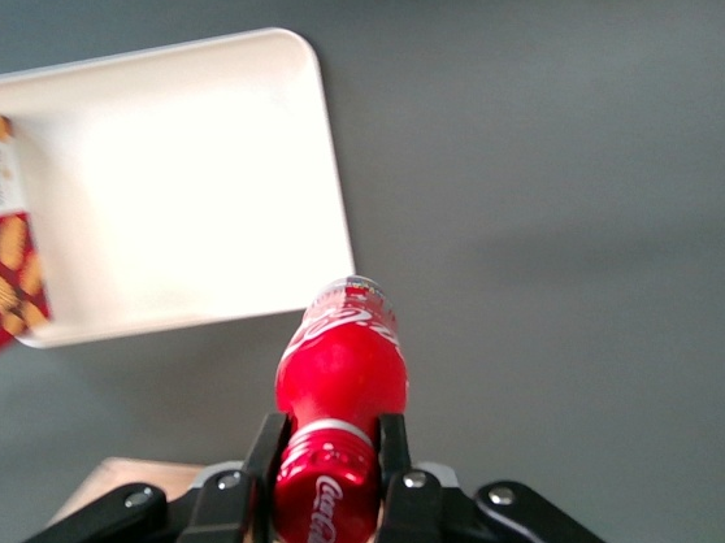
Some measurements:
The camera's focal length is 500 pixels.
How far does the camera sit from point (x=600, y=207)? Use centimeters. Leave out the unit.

49.2

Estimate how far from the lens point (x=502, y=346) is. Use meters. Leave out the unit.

0.531

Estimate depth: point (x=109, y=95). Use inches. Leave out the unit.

18.3

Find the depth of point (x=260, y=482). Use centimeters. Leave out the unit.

11.8

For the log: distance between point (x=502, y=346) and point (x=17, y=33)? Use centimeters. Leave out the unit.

55.8

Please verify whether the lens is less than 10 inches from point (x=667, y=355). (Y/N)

N.

